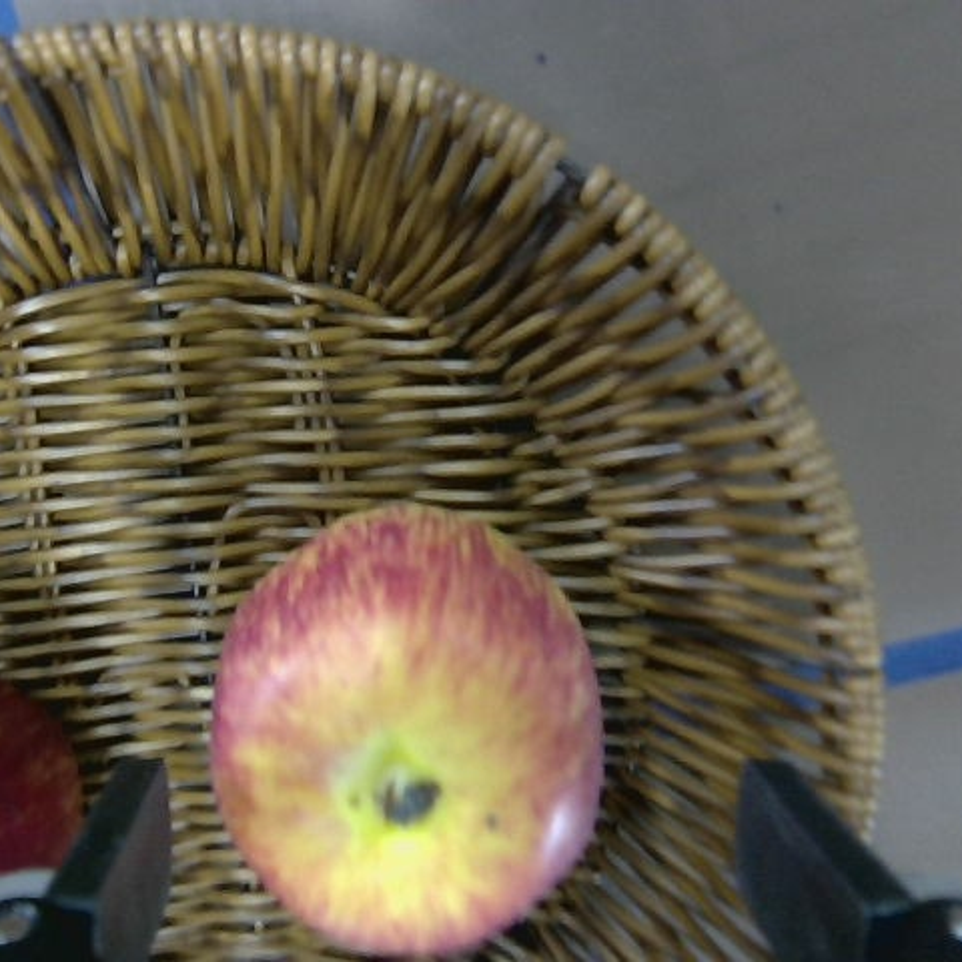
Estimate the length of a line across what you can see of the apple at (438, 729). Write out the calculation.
Physical span ≈ 7.0 cm
Edges: (211, 729), (602, 729)
Span in the image = 602 − 211 = 391 px
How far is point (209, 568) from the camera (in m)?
0.22
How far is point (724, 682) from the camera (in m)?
0.20
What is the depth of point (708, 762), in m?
0.21
